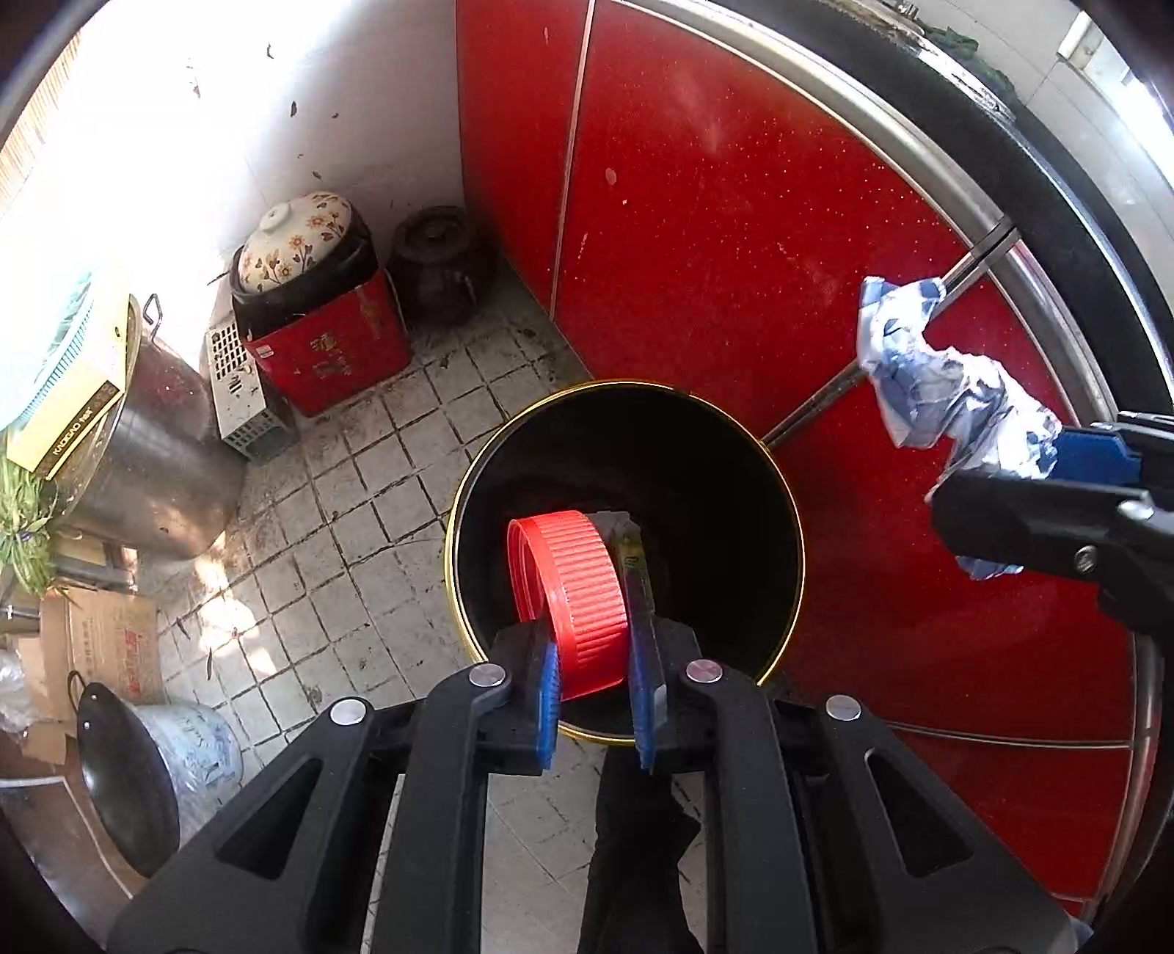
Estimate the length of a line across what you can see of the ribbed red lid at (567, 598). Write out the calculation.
Real span ≈ 4.5 cm
Edge pixels: (544, 514), (595, 693)
Apparent span = √((595 - 544)² + (693 - 514)²) = 186 px
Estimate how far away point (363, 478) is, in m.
0.768
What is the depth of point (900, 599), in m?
0.335
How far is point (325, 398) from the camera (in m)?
0.759
